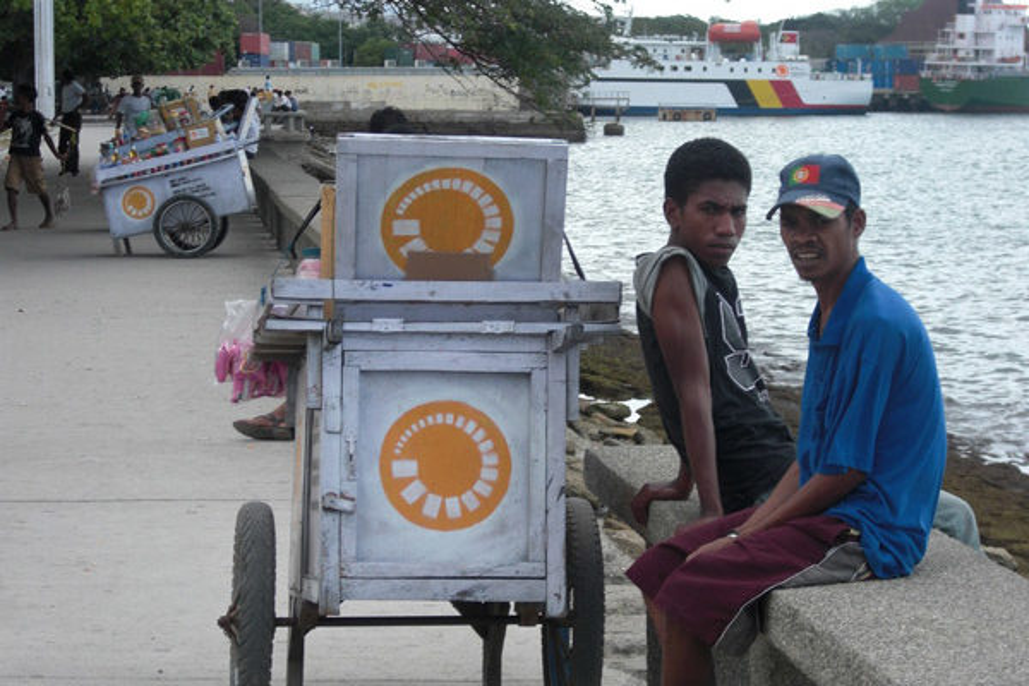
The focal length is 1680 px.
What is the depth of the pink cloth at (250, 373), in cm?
504.3
